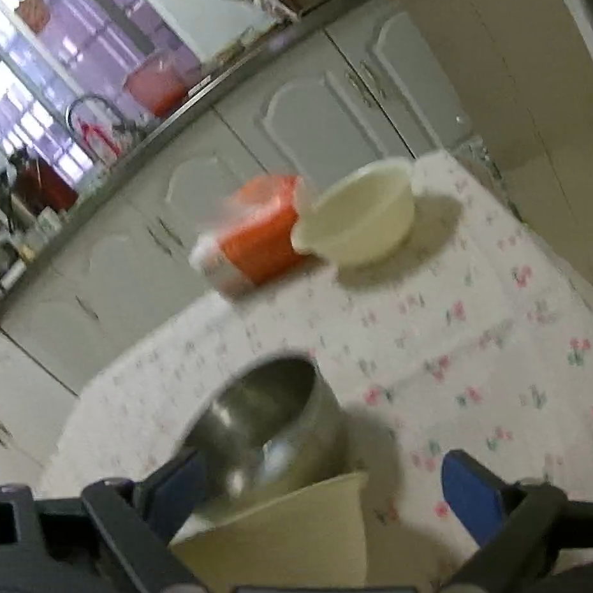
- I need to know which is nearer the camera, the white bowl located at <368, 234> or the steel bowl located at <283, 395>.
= steel bowl
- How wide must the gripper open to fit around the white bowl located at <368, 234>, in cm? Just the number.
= 8.4
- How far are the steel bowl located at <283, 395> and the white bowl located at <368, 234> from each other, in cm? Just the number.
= 15.6
